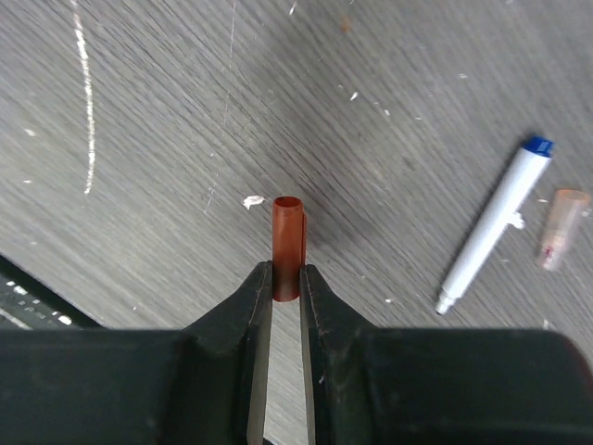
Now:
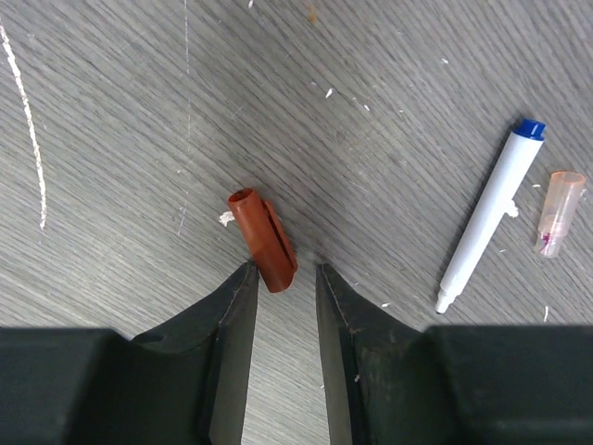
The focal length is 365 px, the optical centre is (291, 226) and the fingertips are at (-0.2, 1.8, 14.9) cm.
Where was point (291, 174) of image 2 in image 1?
[312, 167]
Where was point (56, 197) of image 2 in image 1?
[102, 168]
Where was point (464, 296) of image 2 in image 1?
[465, 300]
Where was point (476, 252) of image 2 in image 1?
[478, 258]
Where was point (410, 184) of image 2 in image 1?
[422, 188]
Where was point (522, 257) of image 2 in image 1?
[524, 268]
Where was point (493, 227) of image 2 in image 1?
[495, 235]
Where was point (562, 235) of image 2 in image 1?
[563, 251]
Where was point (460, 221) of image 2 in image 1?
[467, 227]
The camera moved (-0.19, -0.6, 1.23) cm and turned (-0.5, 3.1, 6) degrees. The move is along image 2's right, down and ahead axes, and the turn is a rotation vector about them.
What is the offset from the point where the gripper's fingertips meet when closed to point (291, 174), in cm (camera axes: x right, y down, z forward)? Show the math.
Same point in image 1: (312, 167)
Lens distortion: small
Corrected for the turn = (312, 167) rotated by (0.5, -3.1, -6) degrees = (286, 163)
Disparity in y = 163 - 174 = -11 px
Pixels from centre = 163 - 226 = -63 px
Depth = (focal length * move down - pixels from centre * move ahead) / disparity = (365 * (-0.6) - (-63) * 1.23) / (-11) = (-219 - (-77.49)) / (-11) = -141.51 / (-11) = 12.9 cm
Right of the camera = (x - centre x) * depth / focal length = (291 - 291) * 12.9 / 365 = 0.0 cm
Down from the camera = (y - centre y) * depth / focal length = (174 - 226) * 12.9 / 365 = -1.8 cm
Offset = (right, down, depth) - fingertips = (0.0, -1.8, 12.9) - (-0.2, 1.8, 14.9) = (0.2, -3.6, -2.0) cm
Between the fingers? no
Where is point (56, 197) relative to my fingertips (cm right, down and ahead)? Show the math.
Same point in image 1: (102, 168)
Lens distortion: small
Corrected for the turn = (102, 168) rotated by (0.5, -3.1, -6) degrees = (71, 185)
Disparity in x = 71 - 56 = 15 px
Pixels from centre = 71 - 291 = -220 px
Depth = (focal length * move right - pixels from centre * move ahead) / disparity = (365 * (-0.19) - (-220) * 1.23) / 15 = (-69.35 - (-270.6)) / 15 = 201.25 / 15 = 13.4 cm
Right of the camera = (x - centre x) * depth / focal length = (56 - 291) * 13.4 / 365 = -8.6 cm
Down from the camera = (y - centre y) * depth / focal length = (197 - 226) * 13.4 / 365 = -1.1 cm
Offset = (right, down, depth) - fingertips = (-8.6, -1.1, 13.4) - (-0.2, 1.8, 14.9) = (-8.4, -2.9, -1.5) cm
Between the fingers? no
